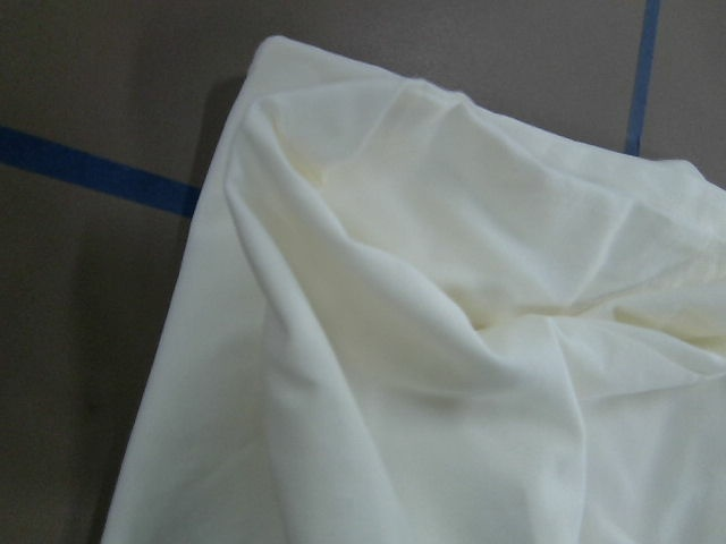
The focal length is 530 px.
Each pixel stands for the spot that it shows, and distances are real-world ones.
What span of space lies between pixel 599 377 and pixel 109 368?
18.3 cm

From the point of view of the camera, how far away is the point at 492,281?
0.655ft

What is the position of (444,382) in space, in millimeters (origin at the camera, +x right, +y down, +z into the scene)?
(28, 37, 180)

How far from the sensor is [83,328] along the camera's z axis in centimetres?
15.0

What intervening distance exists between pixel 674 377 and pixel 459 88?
0.159m

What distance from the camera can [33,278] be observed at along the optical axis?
0.478 feet

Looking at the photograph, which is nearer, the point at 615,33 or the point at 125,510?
the point at 125,510

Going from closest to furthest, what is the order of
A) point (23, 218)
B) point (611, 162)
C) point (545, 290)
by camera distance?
point (23, 218), point (545, 290), point (611, 162)

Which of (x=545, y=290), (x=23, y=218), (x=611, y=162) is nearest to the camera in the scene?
(x=23, y=218)

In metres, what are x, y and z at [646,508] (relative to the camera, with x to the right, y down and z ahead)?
(0.130, 0.107, 0.241)

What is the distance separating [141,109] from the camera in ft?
0.523

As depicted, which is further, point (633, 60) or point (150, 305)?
point (633, 60)

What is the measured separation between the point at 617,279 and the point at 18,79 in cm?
22.9

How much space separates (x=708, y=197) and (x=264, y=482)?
24.4cm

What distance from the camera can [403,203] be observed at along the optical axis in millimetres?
190

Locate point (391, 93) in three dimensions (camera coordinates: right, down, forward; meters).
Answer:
(0.010, -0.064, 0.186)

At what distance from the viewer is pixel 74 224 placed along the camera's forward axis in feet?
0.493

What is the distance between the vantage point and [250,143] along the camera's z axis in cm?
16.6

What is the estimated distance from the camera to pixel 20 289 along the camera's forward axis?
14.4 cm

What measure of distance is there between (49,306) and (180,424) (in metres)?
0.050

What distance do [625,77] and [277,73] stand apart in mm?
176

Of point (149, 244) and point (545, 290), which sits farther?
point (545, 290)

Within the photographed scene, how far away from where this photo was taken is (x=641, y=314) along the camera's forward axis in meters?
0.234
